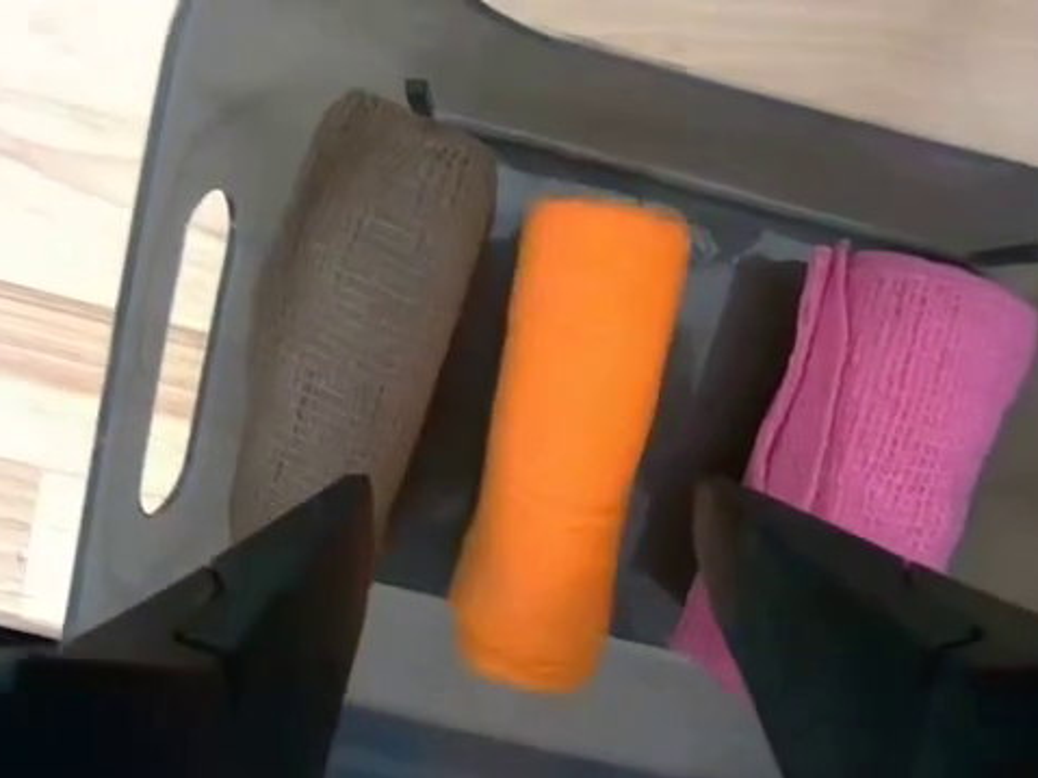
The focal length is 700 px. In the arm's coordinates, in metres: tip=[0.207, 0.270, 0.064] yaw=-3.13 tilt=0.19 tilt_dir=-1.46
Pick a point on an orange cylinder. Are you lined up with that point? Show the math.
Orange cylinder: pixel (575, 423)
Spot straight below the gripper: (542, 496)
Gap right in the image ≈ 0.005 m
Gap up in the image ≈ 0.012 m
Image right, in the arm's axes = (cos(yaw), sin(yaw)) = (cos(-3.13), sin(-3.13)) = (-1.000, -0.012)
Image up, in the arm's axes = (-sin(yaw), cos(yaw)) = (0.012, -1.000)
Move = gap right · image right + gap up · image up = 0.005 · (-1.000, -0.012) + 0.012 · (0.012, -1.000) = (-0.005, -0.012) m
Goal = tip + move = (0.207, 0.270) + (-0.005, -0.012) = (0.202, 0.258) m
Length of the move = √((-0.005)² + (-0.012)²) = 0.013 m
Lined up (within 0.02 m)? 0.013 < 0.02, so yes
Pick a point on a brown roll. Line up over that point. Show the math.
Brown roll: pixel (362, 304)
Spot straight below the gripper: (542, 496)
Gap right in the image ≈ -0.033 m
Gap up in the image ≈ 0.029 m
Image right, in the arm's axes = (cos(yaw), sin(yaw)) = (cos(-3.13), sin(-3.13)) = (-1.000, -0.012)
Image up, in the arm's axes = (-sin(yaw), cos(yaw)) = (0.012, -1.000)
Move = gap right · image right + gap up · image up = -0.033 · (-1.000, -0.012) + 0.029 · (0.012, -1.000) = (0.033, -0.029) m
Goal = tip + move = (0.207, 0.270) + (0.033, -0.029) = (0.240, 0.241) m
Length of the move = √(0.033² + (-0.029)²) = 0.044 m
Lined up before the move (within 0.02 m)? 0.044 ≥ 0.02, so no
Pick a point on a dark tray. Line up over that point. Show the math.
Dark tray: pixel (219, 131)
Spot straight below the gripper: (542, 496)
Gap right in the image ≈ -0.076 m
Gap up in the image ≈ 0.069 m
Image right, in the arm's axes = (cos(yaw), sin(yaw)) = (cos(-3.13), sin(-3.13)) = (-1.000, -0.012)
Image up, in the arm's axes = (-sin(yaw), cos(yaw)) = (0.012, -1.000)
Move = gap right · image right + gap up · image up = -0.076 · (-1.000, -0.012) + 0.069 · (0.012, -1.000) = (0.077, -0.068) m
Goal = tip + move = (0.207, 0.270) + (0.077, -0.068) = (0.284, 0.202) m
Length of the move = √(0.077² + (-0.068)²) = 0.103 m
Lined up before the move (within 0.02 m)? 0.103 ≥ 0.02, so no
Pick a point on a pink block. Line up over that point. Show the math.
Pink block: pixel (891, 415)
Spot straight below the gripper: (542, 496)
Gap right in the image ≈ 0.070 m
Gap up in the image ≈ 0.008 m
Image right, in the arm's axes = (cos(yaw), sin(yaw)) = (cos(-3.13), sin(-3.13)) = (-1.000, -0.012)
Image up, in the arm's axes = (-sin(yaw), cos(yaw)) = (0.012, -1.000)
Move = gap right · image right + gap up · image up = 0.070 · (-1.000, -0.012) + 0.008 · (0.012, -1.000) = (-0.070, -0.009) m
Goal = tip + move = (0.207, 0.270) + (-0.070, -0.009) = (0.137, 0.261) m
Length of the move = √((-0.070)² + (-0.009)²) = 0.071 m
Lined up before the move (within 0.02 m)? 0.071 ≥ 0.02, so no
